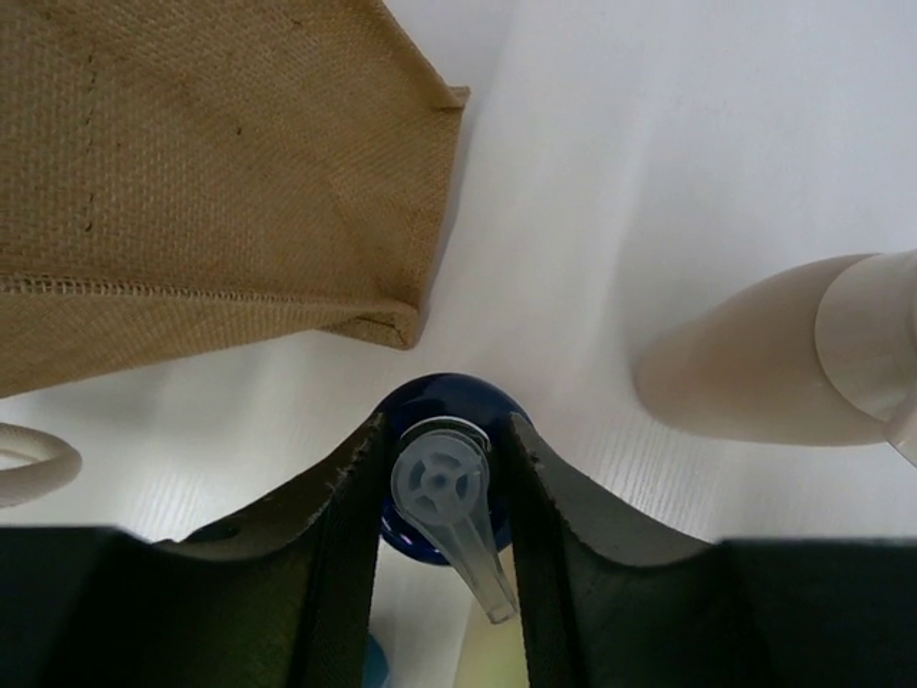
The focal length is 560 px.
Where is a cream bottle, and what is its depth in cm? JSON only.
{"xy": [804, 359], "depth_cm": 15.3}
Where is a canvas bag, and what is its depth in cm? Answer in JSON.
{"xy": [205, 242], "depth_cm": 18.5}
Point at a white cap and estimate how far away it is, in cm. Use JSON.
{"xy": [867, 308], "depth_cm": 13.2}
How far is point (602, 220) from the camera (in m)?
0.307
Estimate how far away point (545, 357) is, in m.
0.301
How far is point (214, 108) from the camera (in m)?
0.175
